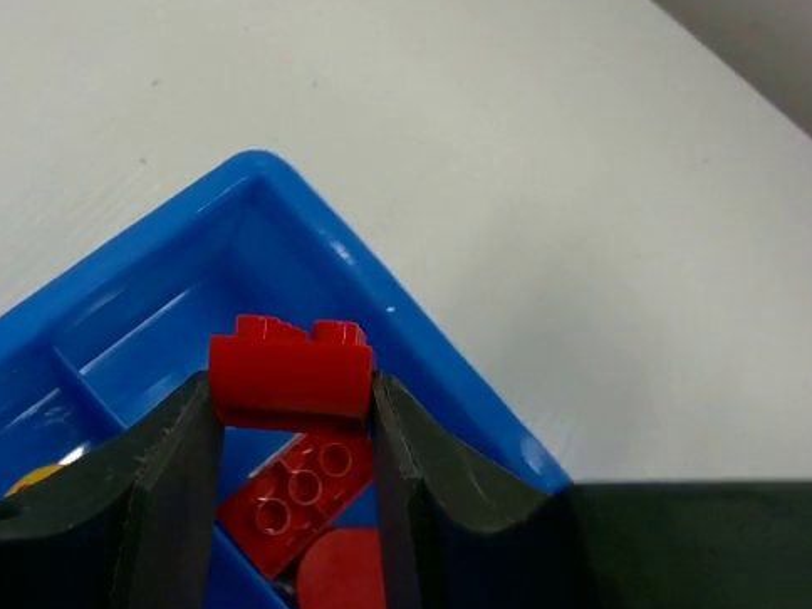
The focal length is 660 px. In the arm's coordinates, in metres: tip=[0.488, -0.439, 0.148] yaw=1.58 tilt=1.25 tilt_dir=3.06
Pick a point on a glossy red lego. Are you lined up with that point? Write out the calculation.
Glossy red lego: pixel (275, 515)
Going straight down, the gripper lands at: (295, 387)
Offset right in the image ≈ 0.018 m (measured parallel to the ground, though from here the point appears left of the landing spot)
Offset up in the image ≈ -0.022 m
Image right, in the arm's axes = (cos(yaw), sin(yaw)) = (cos(1.58), sin(1.58)) = (-0.009, 1.000)
Image up, in the arm's axes = (-sin(yaw), cos(yaw)) = (-1.000, -0.009)
Move = offset right × image right + offset up × image up = 0.018 × (-0.009, 1.000) + (-0.022) × (-1.000, -0.009) = (0.022, 0.018) m
Goal = tip + move = (0.488, -0.439) + (0.022, 0.018) = (0.510, -0.421) m
Distance to move = √(0.022² + 0.018²) = 0.028 m
Lined up (within 0.02 m)? 0.028 ≥ 0.02, so no
